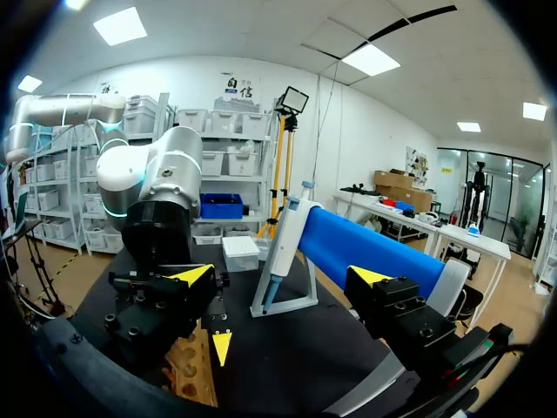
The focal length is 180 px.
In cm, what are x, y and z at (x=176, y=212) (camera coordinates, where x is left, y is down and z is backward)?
(9.5, 0.7, -14.6)

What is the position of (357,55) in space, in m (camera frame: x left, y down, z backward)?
(-0.929, -1.838, -1.574)

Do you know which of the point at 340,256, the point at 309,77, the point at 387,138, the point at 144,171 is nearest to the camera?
the point at 340,256

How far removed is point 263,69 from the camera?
80.74 inches

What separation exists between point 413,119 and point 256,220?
4.260m

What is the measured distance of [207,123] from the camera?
1670 mm

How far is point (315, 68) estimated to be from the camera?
2151mm

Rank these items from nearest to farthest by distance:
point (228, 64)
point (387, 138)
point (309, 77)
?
point (228, 64) → point (309, 77) → point (387, 138)

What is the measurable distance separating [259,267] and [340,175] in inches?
100.06

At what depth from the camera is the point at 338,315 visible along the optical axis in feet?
1.185

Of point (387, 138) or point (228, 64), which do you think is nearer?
point (228, 64)

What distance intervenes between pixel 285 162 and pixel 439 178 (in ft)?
16.009

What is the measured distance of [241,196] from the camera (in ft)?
7.618

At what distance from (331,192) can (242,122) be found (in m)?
1.733

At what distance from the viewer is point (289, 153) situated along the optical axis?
2.031 m

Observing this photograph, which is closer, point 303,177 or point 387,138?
point 303,177

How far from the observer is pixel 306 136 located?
2.477 meters

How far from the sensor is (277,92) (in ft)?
7.223

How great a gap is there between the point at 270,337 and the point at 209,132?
169.6cm

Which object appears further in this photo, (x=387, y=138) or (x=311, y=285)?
(x=387, y=138)

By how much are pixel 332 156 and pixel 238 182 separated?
4.833ft

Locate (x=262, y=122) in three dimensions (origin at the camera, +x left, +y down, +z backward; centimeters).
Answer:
(20.0, -81.9, -171.7)

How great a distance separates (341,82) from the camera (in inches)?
96.72
